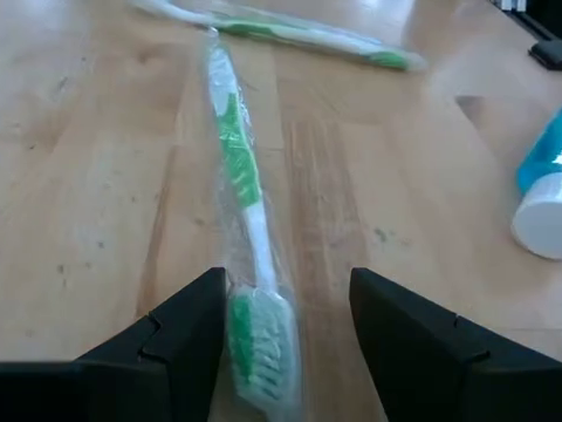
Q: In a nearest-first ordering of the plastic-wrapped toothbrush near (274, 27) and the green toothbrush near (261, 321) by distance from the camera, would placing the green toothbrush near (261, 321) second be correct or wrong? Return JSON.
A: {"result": "wrong"}
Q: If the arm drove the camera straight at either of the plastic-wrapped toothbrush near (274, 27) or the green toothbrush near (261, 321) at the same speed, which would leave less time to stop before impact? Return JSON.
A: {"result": "the green toothbrush"}
